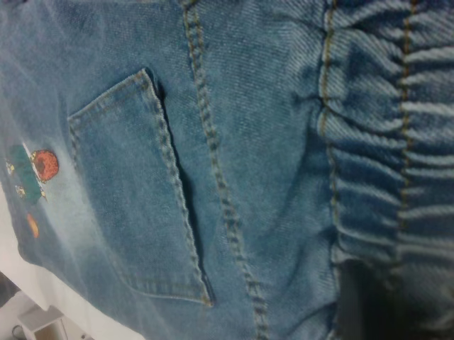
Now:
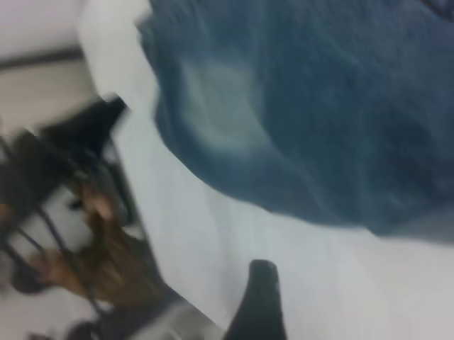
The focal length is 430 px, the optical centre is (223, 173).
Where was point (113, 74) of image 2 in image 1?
out of view
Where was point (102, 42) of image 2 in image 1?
out of view
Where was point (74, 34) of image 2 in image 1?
out of view
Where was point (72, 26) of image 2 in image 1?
out of view
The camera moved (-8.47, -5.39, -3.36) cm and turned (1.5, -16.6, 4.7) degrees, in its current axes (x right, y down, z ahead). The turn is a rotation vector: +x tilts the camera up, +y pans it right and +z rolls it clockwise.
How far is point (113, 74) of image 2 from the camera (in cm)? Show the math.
Same point in image 1: out of view, so can't triangulate
Estimated depth ≈ 76.5 cm
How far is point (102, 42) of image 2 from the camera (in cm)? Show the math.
Same point in image 1: out of view, so can't triangulate
Estimated depth ≈ 75.1 cm
